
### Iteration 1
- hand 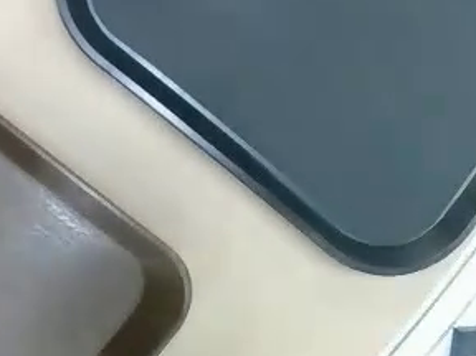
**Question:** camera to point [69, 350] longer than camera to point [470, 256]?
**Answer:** nope

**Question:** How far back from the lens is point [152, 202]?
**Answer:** Point [152, 202] has a depth from the camera of 30 cm.


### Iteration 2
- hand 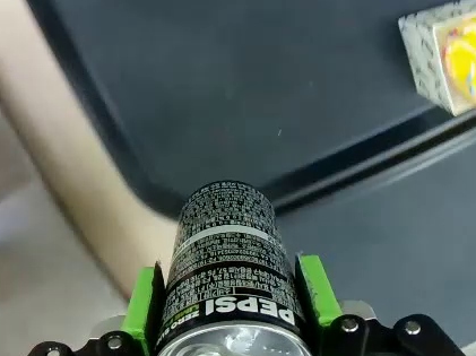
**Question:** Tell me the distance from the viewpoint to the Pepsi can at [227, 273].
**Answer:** The estimated depth of the Pepsi can at [227, 273] from the camera is 12 cm.

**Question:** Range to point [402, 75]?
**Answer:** Point [402, 75] appears at a camera distance of 25 cm.

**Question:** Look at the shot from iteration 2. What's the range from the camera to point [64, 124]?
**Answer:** The camera is separated from point [64, 124] by 27 cm.


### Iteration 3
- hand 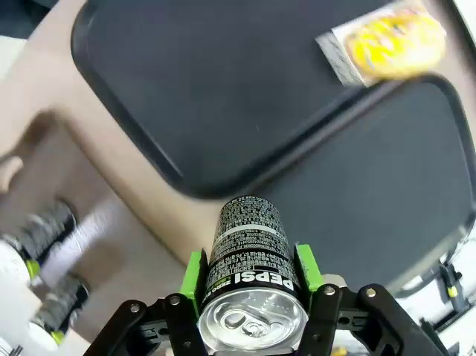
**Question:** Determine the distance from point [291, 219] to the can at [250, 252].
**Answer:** distance from point [291, 219] to the can at [250, 252] is roughly 19 cm

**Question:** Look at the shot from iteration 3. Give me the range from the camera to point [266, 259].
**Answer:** In camera coordinates, point [266, 259] has a depth of 12 cm.

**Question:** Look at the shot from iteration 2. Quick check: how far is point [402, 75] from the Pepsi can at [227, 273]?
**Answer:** In the real scene, point [402, 75] and the Pepsi can at [227, 273] are separated by 20 cm, point to point.

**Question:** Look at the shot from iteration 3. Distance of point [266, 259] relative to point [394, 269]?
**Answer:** The real-world distance between point [394, 269] and point [266, 259] is approximately 33 cm.

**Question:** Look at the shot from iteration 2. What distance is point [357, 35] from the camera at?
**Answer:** The distance from the camera to point [357, 35] is 24 cm.

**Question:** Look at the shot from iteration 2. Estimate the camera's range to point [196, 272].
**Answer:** The depth of point [196, 272] is 12 cm.

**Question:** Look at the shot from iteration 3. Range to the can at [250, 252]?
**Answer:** The distance between the lens and the can at [250, 252] is 12 cm.

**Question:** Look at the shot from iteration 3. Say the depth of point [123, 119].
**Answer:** The camera depth at point [123, 119] is 26 cm.

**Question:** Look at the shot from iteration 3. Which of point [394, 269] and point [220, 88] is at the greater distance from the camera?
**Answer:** Of point [394, 269] and point [220, 88], the more distant from the viewpoint is point [394, 269].

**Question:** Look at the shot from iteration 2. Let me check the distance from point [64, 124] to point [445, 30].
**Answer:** The direct distance between point [64, 124] and point [445, 30] works out to 25 cm.

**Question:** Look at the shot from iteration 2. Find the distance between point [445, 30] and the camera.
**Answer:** The z-distance from the camera to point [445, 30] is 20 cm.

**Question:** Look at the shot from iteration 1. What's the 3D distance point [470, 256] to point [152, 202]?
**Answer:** Taking depth into account, point [470, 256] and point [152, 202] are 32 cm apart.

